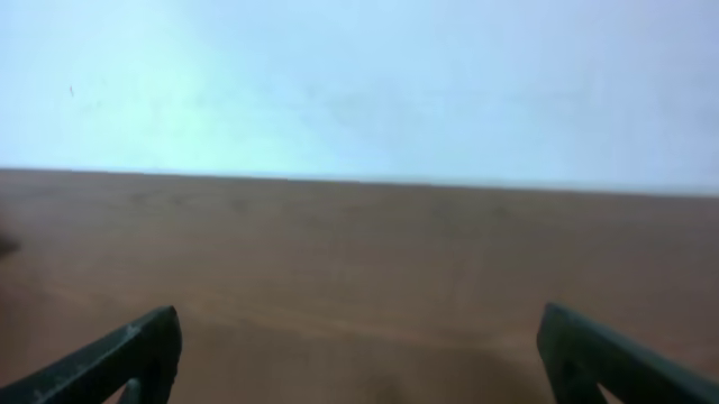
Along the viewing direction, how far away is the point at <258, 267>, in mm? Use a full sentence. In this image, the depth of the point at <258, 267> is roughly 455 millimetres.
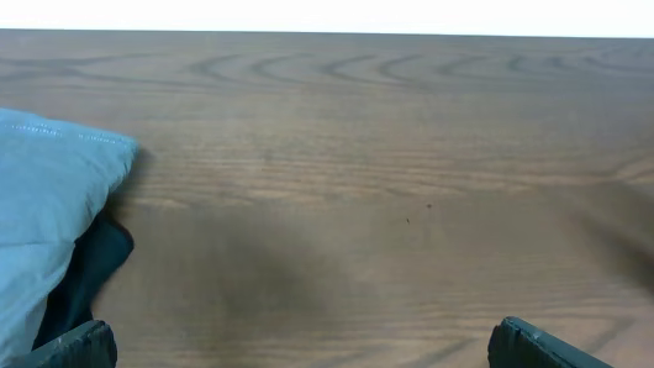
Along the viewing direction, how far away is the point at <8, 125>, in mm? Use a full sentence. In this image, the depth of the point at <8, 125> is roughly 369 millimetres.
